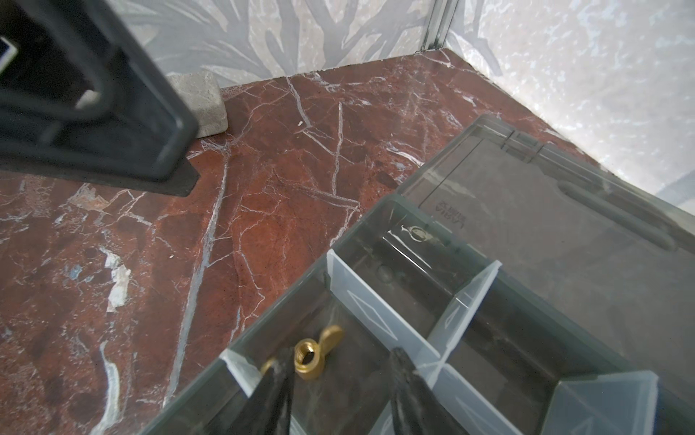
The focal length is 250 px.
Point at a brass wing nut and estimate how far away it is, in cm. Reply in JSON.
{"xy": [312, 351], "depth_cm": 14.3}
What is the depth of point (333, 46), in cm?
41.6
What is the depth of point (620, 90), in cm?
27.0
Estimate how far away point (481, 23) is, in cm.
38.5
